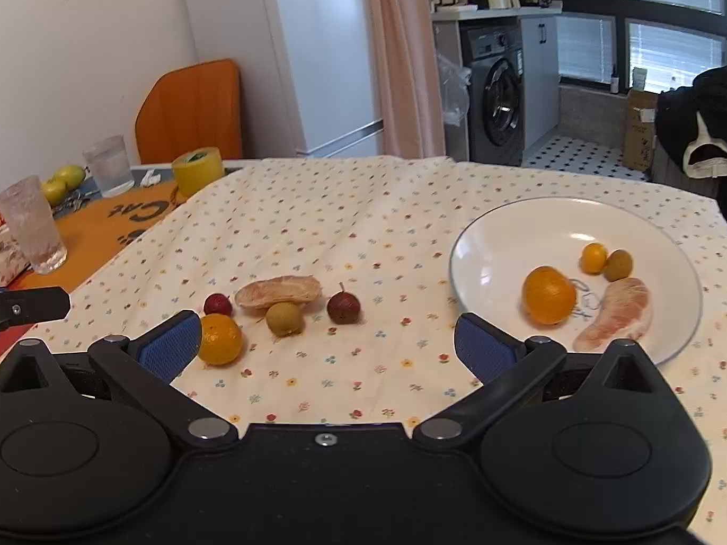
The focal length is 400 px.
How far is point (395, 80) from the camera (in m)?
1.208
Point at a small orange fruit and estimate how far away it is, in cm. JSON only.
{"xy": [548, 294], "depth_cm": 23.2}
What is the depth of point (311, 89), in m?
1.051
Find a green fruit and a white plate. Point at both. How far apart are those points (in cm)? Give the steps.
Green fruit: at (283, 318), depth ~ 29.0 cm
White plate: at (519, 237), depth ~ 31.8 cm
Gap in the image plane ~ 21.0 cm
Depth gap = 31.8 - 29.0 = 2.8 cm
Total distance = sqrt(gap in the image plane**2 + depth gap**2) = sqrt(21.0**2 + 2.8**2) = 21.2 cm
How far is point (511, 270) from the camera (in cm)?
30.0
